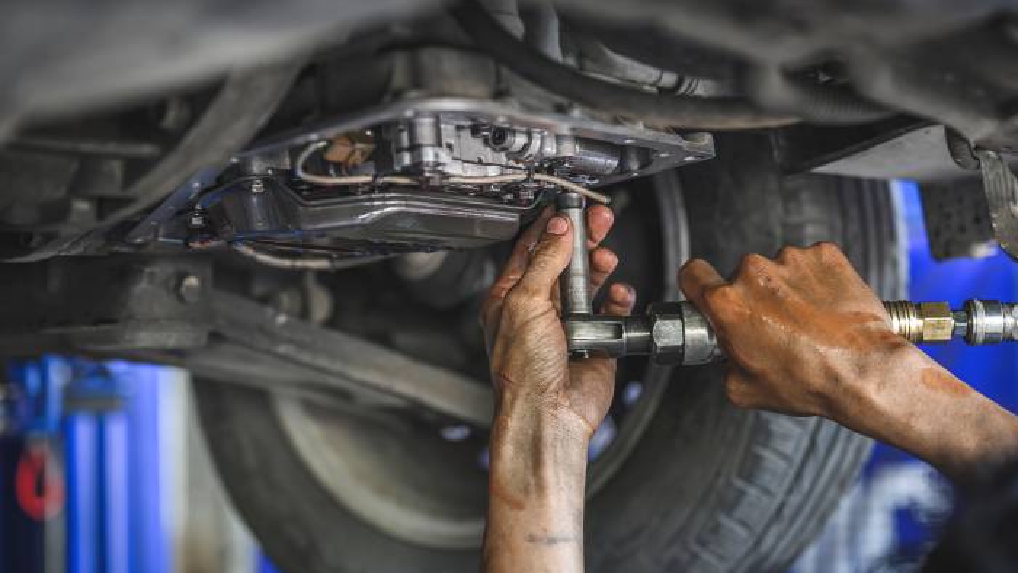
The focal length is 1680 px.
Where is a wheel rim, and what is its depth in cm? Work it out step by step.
Location: (450, 464)
Endpoints: (345, 505), (688, 255)
Size in pixels = sqrt((688 - 345)^2 + (505 - 255)^2) = 424 px
Real size ≈ 40.4 cm
Depth = focal length * real size / size in pixels = 1680 * 40.4 / 424 = 160.1 cm
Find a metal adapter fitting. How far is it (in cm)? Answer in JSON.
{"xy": [1004, 322], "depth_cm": 117.0}
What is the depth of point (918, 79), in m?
0.883
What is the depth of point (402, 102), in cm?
93.8
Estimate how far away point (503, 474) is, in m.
1.210
